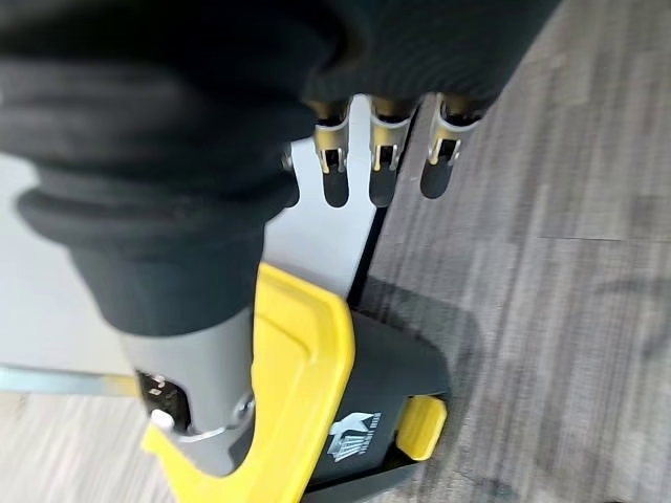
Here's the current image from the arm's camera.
Is point (486, 315) nearer to the point the photo was taken from than point (442, 82)?
Answer:
no
distance camera point (495, 75)
Answer:
approx. 2.4 in
Point (458, 327) — depth?
Answer:
approx. 25.0 in
What's the range from the camera to point (511, 139)?
Answer:
approx. 27.0 in
am i right that point (507, 95) is further from camera than point (527, 304)
Answer:
yes
What's the length of the vector from point (511, 139) to point (458, 327)?
Answer:
approx. 15.8 in
